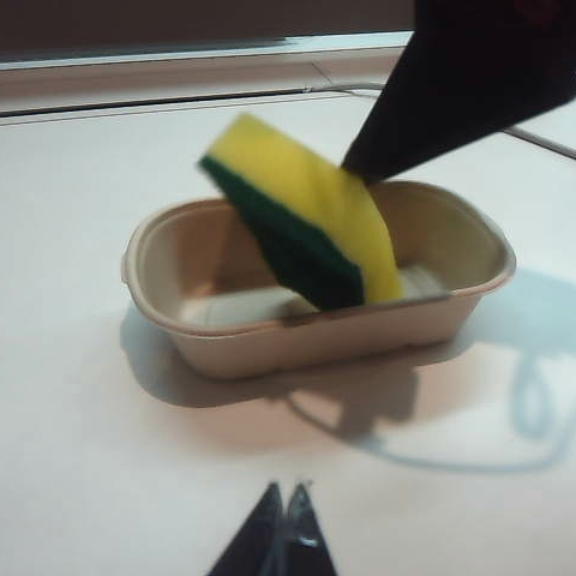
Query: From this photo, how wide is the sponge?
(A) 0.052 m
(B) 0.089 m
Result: A
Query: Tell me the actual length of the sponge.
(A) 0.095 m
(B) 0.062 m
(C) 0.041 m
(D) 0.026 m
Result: A
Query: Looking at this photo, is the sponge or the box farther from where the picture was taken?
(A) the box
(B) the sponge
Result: A
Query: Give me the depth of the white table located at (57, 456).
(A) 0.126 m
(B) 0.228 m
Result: B
